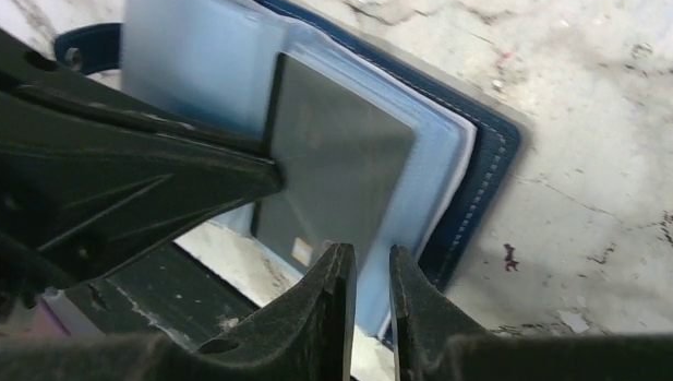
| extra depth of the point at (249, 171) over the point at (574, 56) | 6 cm. |
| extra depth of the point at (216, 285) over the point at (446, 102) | 12 cm. |
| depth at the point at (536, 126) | 12 cm. |
